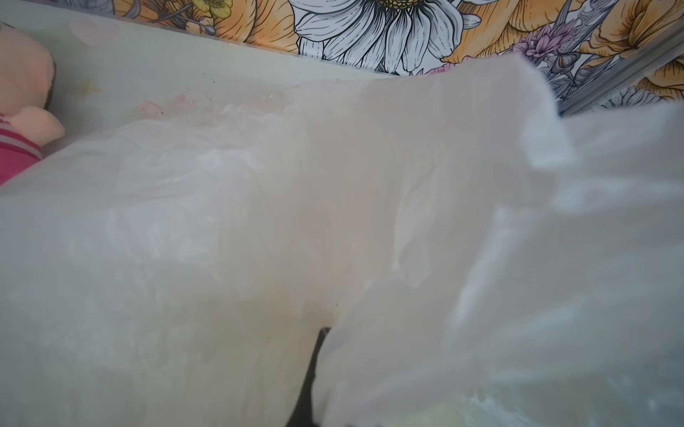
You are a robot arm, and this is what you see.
**Along the camera's viewing axis, how much farther is the spot at (421, 40) than the spot at (119, 33)? No need to be exact.**
12 cm

**Along the camera's viewing axis, how much farther is the spot at (168, 20) than the spot at (159, 73)? No need to be exact.**
5 cm

**Along the camera's viewing axis, how much farther is the spot at (303, 59) than the spot at (176, 38)? No need to be exact.**
7 cm

**The spot at (223, 49) is how far from the camera? No need to be exact.**
37 cm

**Based on this photo, what's the distance between the spot at (159, 73) and the spot at (176, 38)? No need to be exact.**
7 cm

